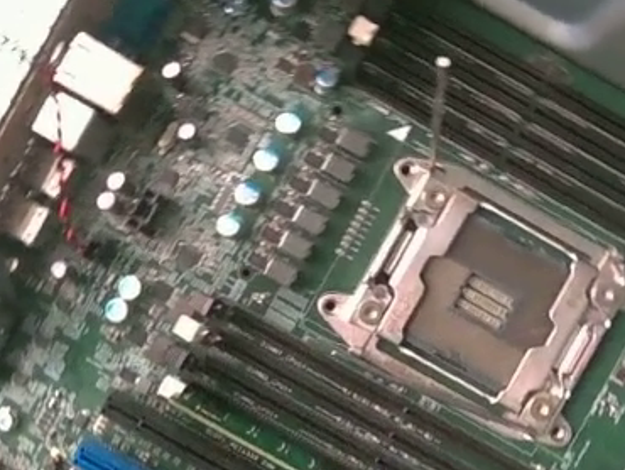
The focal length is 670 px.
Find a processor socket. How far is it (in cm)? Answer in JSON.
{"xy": [483, 301], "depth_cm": 23.8}
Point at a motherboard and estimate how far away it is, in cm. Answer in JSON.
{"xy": [372, 237], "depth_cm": 23.9}
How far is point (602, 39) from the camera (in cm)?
22.4
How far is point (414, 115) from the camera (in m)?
0.236
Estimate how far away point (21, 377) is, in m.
0.239
